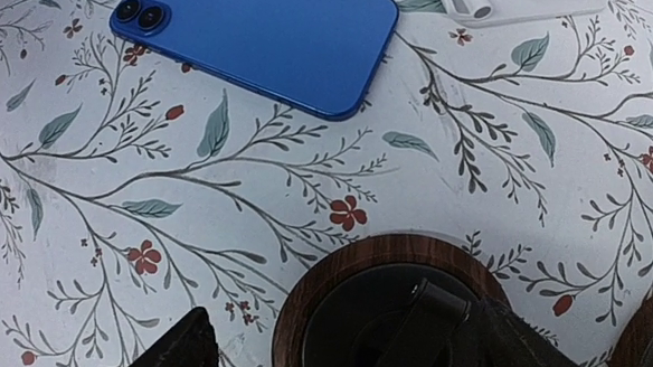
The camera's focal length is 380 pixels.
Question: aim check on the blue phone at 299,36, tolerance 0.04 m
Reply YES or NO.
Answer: NO.

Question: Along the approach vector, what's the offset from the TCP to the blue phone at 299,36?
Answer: Estimated 11.1 cm.

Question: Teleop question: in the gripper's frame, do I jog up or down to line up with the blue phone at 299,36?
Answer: Move up.

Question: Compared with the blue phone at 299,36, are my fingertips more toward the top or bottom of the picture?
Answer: The fingertips are closer to the bottom edge than the blue phone at 299,36.

